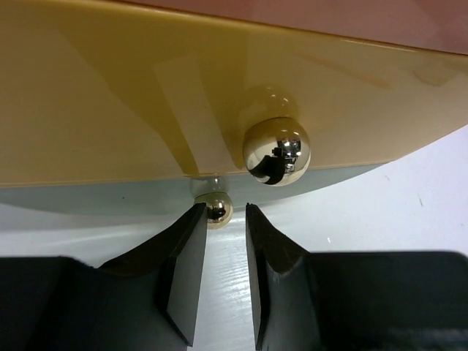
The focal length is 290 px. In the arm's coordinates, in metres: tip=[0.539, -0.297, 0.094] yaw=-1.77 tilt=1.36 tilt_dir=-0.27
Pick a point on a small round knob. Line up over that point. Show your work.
Small round knob: at (276, 145)
Where the gripper would land: (223, 211)
Error right in the image ≈ -0.005 m, ignoring height (the point only appears right of the landing spot because of the viewpoint)
Error up in the image ≈ -0.005 m, ignoring height (the point only appears above the landing spot because of the viewpoint)
Image right, in the arm's axes = (cos(yaw), sin(yaw)) = (cos(-1.77), sin(-1.77)) = (-0.198, -0.980)
Image up, in the arm's axes = (-sin(yaw), cos(yaw)) = (0.980, -0.198)
Move = error right · image right + error up · image up = -0.005 · (-0.198, -0.980) + (-0.005) · (0.980, -0.198) = (-0.004, 0.006) m
New position = tip + move = (0.539, -0.297) + (-0.004, 0.006) = (0.535, -0.291) m
Distance to move = √((-0.004)² + 0.006²) = 0.007 m
Lined up before moving (within 0.02 m)? 0.007 < 0.02, so yes
